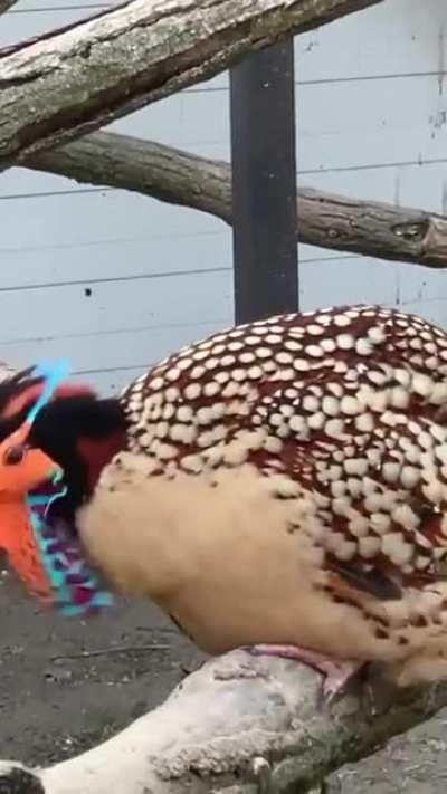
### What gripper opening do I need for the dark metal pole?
0.06m

